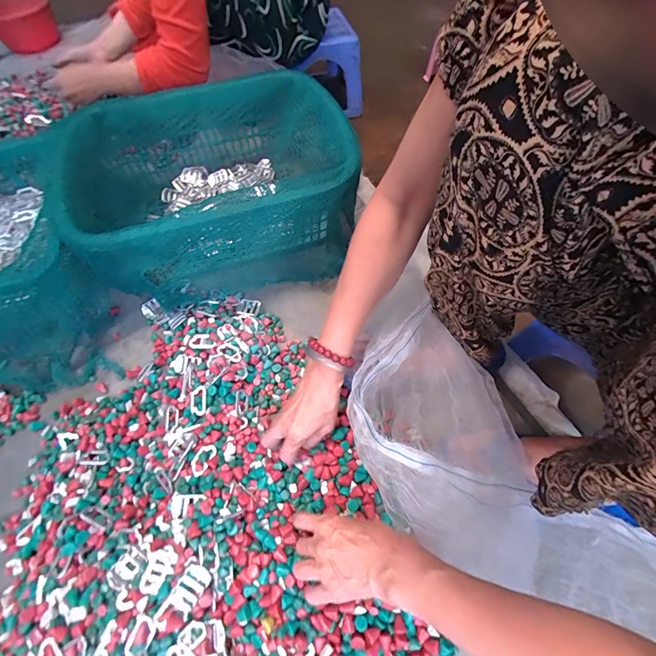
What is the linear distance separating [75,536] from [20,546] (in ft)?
0.276

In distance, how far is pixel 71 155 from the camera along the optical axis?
23.86 inches

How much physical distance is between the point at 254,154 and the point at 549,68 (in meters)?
0.692

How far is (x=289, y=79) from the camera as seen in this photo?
2.148ft

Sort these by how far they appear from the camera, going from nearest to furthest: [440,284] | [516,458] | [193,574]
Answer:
[440,284] → [193,574] → [516,458]

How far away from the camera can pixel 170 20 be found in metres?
0.613

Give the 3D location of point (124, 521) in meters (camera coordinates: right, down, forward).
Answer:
(-0.241, 0.228, 0.423)

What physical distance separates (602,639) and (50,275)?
675mm

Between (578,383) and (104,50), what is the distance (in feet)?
3.905

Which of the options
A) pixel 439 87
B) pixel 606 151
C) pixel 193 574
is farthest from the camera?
pixel 193 574

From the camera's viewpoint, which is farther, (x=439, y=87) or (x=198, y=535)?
(x=198, y=535)

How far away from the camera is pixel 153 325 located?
23.14 inches

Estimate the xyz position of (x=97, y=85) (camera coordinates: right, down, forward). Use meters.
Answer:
(-0.478, -0.503, 0.743)

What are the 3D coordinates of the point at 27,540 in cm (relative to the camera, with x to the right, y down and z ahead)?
(-35.4, 25.0, 42.2)

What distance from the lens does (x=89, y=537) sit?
0.403 meters

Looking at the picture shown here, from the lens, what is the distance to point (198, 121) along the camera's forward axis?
66.3 centimetres

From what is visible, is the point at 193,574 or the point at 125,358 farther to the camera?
the point at 125,358

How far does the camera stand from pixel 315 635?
0.383 meters

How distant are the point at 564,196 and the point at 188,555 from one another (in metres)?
0.475

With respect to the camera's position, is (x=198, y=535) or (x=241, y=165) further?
(x=241, y=165)

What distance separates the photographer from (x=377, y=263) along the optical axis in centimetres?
37.8

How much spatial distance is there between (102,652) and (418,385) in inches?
17.33

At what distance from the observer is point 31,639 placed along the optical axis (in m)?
0.374
